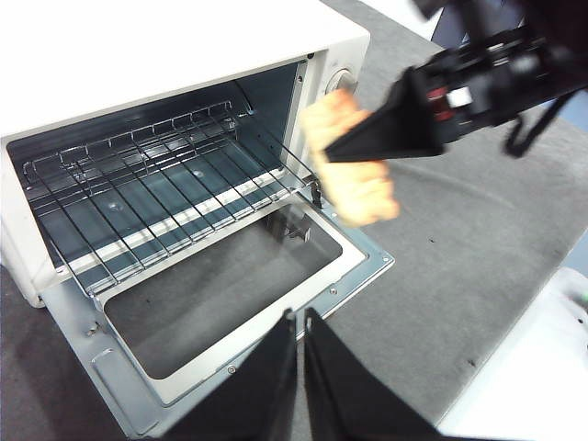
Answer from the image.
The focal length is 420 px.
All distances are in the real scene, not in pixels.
Between point (340, 137) and point (157, 225), the distance is 21.1 centimeters.
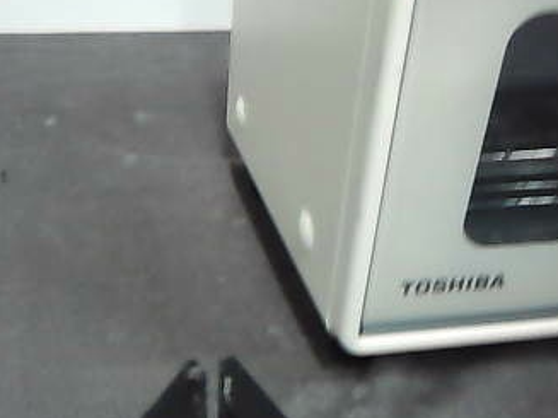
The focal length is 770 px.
Between point (7, 412) and point (190, 389), the distance is 21.2 centimeters.
